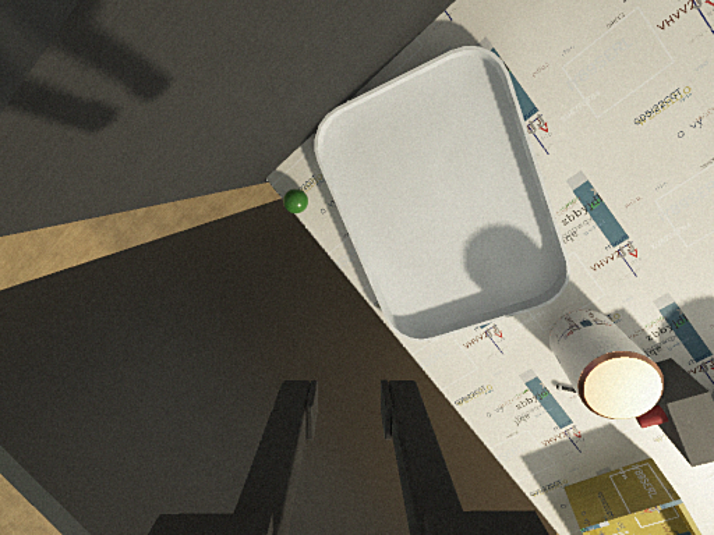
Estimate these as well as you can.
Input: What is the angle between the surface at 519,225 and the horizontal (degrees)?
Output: 0 degrees
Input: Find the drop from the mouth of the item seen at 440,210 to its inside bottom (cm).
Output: 2.4 centimetres
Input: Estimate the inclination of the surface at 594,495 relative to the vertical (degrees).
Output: 0 degrees
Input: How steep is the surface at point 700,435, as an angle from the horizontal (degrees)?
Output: 0 degrees
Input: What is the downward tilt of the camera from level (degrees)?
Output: 71 degrees
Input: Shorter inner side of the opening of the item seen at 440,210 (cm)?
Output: 20.8 centimetres
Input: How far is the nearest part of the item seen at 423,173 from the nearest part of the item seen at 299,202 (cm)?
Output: 3.3 centimetres
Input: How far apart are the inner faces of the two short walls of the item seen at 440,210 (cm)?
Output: 28.4 centimetres
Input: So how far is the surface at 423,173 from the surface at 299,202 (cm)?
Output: 14.7 centimetres
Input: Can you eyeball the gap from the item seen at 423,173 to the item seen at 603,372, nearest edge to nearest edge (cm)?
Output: 3.3 centimetres
